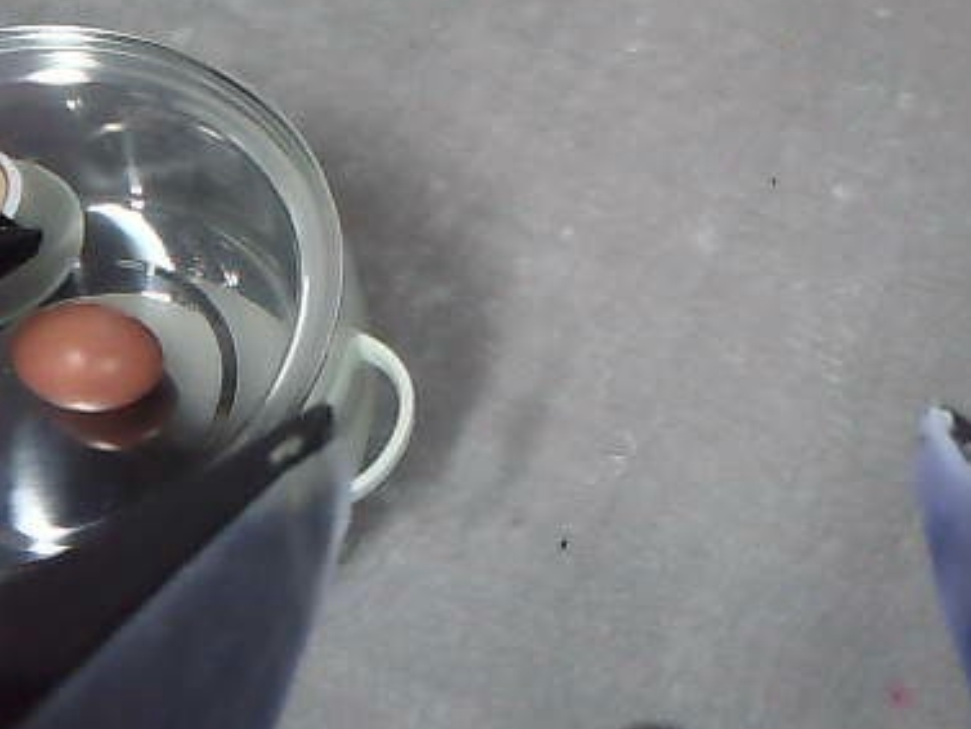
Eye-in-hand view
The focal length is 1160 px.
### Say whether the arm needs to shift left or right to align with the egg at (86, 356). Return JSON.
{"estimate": "left"}

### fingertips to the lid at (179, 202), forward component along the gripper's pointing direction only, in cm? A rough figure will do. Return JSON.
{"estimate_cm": 35}

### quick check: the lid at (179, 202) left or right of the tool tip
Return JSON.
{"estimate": "left"}

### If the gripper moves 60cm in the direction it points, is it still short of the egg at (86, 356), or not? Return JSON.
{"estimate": false}

